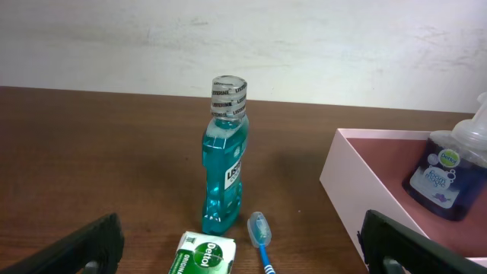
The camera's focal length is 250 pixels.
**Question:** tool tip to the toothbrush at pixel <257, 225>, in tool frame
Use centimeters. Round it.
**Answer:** right 2, down 14 and forward 13

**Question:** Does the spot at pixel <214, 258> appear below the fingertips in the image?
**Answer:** Yes

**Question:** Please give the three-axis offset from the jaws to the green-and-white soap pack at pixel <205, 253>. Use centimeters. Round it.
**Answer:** left 4, down 13 and forward 9

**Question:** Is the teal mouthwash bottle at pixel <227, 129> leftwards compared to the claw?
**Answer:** Yes

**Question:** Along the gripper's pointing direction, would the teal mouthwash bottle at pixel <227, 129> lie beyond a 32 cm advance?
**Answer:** No

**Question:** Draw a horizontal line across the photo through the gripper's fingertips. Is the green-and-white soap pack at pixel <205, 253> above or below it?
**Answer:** Below

